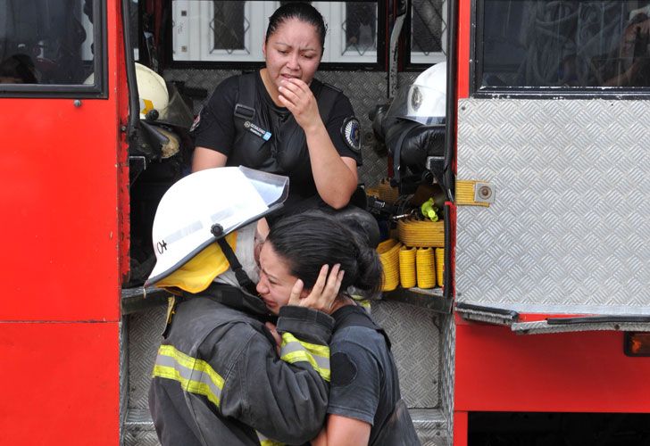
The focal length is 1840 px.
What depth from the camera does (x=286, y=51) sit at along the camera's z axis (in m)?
6.65

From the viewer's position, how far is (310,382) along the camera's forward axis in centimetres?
363

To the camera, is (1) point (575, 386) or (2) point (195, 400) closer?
(2) point (195, 400)

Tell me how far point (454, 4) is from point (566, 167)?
0.65 metres

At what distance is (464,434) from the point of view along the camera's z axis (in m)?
6.44

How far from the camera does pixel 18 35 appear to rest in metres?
5.96

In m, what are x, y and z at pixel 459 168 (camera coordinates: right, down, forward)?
(0.44, -0.18, 6.07)

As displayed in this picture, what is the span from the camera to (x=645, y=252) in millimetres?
6127

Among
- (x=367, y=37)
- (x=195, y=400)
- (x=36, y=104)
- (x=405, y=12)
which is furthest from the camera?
(x=367, y=37)

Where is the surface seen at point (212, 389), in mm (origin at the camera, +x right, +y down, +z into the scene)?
(-229, 338, 3723)

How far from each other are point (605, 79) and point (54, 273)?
1.93 metres

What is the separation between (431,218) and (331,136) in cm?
55

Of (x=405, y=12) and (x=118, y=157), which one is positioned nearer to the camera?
(x=118, y=157)

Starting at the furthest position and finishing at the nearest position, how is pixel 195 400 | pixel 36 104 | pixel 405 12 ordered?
pixel 405 12, pixel 36 104, pixel 195 400

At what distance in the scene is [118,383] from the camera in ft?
20.2

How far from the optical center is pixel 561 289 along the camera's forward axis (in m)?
6.12

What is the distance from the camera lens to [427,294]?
21.9 feet

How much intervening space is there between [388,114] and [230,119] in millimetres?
1305

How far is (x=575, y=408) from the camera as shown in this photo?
20.9 ft

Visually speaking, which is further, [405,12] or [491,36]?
[405,12]

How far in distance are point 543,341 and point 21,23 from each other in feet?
6.77

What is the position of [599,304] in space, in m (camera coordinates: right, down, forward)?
(0.91, 0.27, 6.12)

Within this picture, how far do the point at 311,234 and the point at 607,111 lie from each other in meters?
2.41
